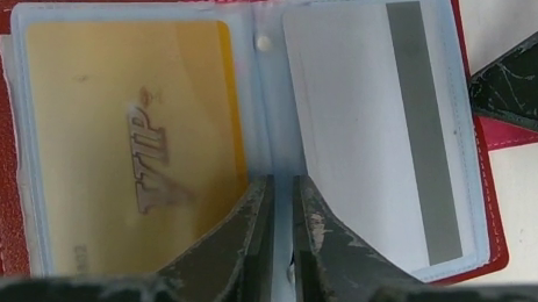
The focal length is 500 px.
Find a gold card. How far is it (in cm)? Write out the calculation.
Pixel: (131, 79)
Opposite edges: (38, 154), (240, 129)
Size in the image = √((240 - 38)² + (154 - 129)²) = 204 px
Actual size ≈ 5.1 cm
Depth = focal length · actual size / size in the image = 500 · 5.1 / 204 = 12.5 cm
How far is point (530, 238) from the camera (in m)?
0.191
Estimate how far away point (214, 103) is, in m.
0.139
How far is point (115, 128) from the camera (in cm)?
12.7
